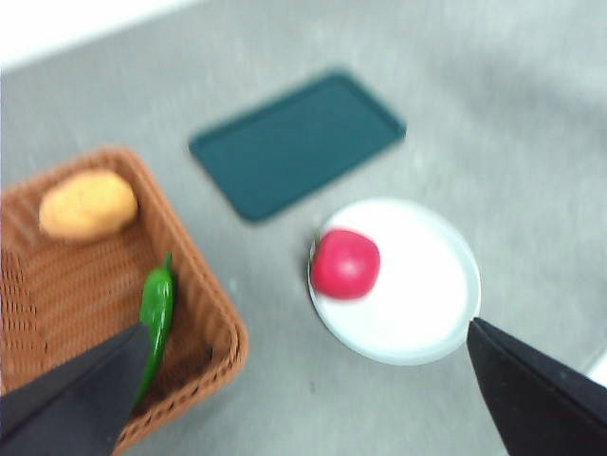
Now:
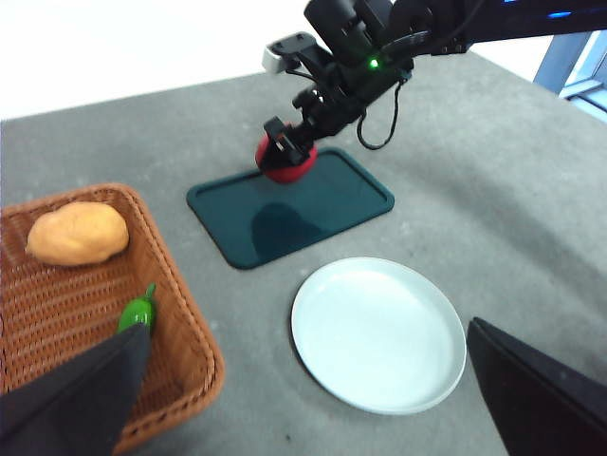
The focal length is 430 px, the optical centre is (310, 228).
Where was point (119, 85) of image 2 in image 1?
[99, 18]
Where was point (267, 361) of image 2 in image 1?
[288, 316]
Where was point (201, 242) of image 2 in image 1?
[210, 197]
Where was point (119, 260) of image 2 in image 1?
[132, 229]
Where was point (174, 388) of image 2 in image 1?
[203, 352]
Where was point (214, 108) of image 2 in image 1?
[205, 33]
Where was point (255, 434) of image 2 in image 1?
[282, 385]
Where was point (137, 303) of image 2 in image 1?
[157, 274]
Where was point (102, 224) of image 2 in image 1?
[109, 196]
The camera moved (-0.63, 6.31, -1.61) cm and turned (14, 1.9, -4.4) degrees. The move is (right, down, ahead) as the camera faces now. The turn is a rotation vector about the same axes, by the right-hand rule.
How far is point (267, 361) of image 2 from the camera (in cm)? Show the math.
In image 1: (288, 316)
Lens distortion: small
Without the rotation = (288, 316) rotated by (-14, -1.9, 4.4) degrees = (260, 431)
Disparity in y = 431 - 361 = 70 px
Pixels from centre = 431 - 228 = 203 px
Depth = (focal length · move down - pixels from centre · move ahead) / disparity = (430 · 6.31 - 203 · (-1.61)) / 70 = (2713.3 - (-326.83)) / 70 = 3040.13 / 70 = 43.4 cm
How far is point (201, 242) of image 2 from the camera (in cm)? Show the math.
In image 1: (210, 197)
Lens distortion: small
Without the rotation = (210, 197) rotated by (-14, -1.9, 4.4) degrees = (192, 295)
Disparity in y = 295 - 242 = 53 px
Pixels from centre = 295 - 228 = 67 px
Depth = (focal length · move down - pixels from centre · move ahead) / disparity = (430 · 6.31 - 67 · (-1.61)) / 53 = (2713.3 - (-107.87)) / 53 = 2821.17 / 53 = 53.2 cm
